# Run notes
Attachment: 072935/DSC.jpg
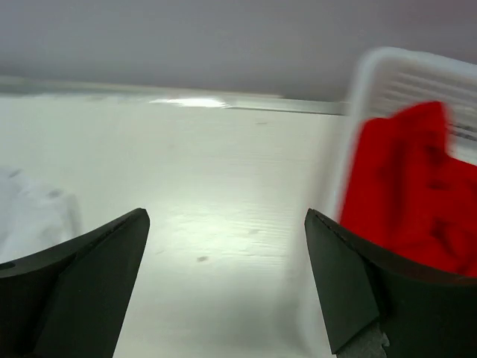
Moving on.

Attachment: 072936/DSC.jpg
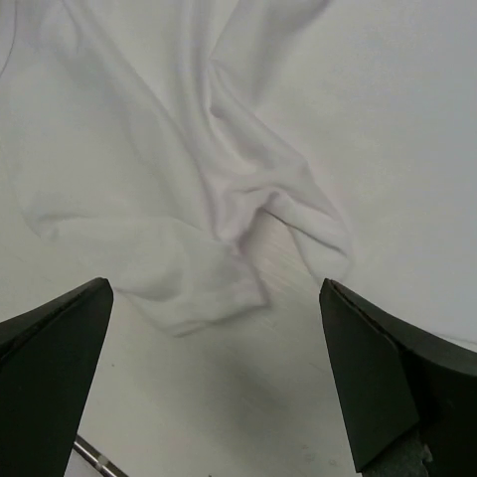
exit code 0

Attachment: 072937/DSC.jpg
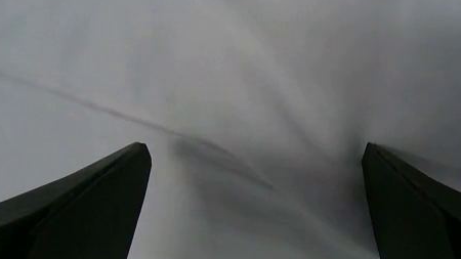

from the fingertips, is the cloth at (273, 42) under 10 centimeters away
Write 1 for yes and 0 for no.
1
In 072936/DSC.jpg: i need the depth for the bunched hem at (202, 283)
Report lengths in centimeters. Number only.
27.2
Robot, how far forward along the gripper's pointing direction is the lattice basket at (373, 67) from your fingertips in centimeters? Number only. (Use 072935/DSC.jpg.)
22.8
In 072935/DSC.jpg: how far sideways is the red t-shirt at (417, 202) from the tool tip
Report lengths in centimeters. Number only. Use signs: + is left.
-18.8
